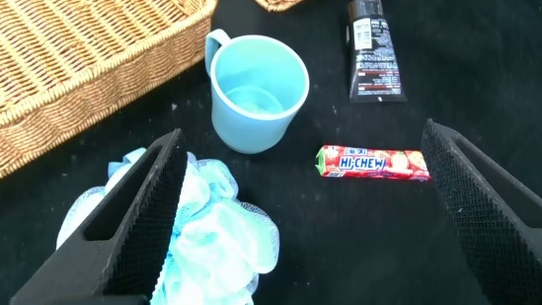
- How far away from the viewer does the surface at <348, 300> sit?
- 28.7 cm
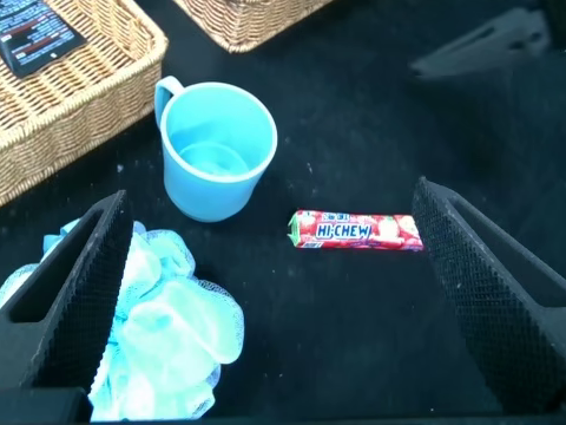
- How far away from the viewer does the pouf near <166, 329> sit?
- 19.5 cm
